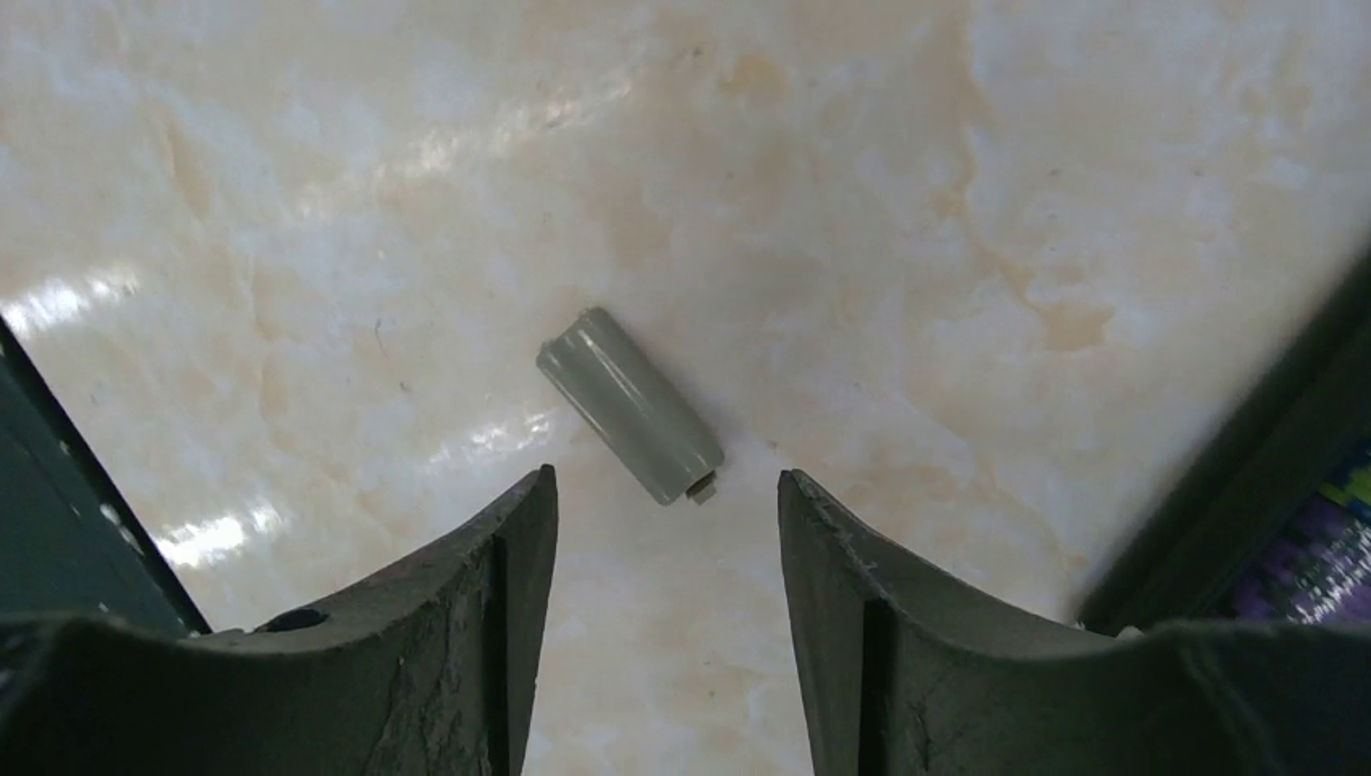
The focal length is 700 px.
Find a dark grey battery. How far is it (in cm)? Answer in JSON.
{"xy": [597, 367], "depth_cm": 19.0}
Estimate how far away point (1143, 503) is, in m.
0.22
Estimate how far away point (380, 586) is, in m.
0.09
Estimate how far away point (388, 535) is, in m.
0.21
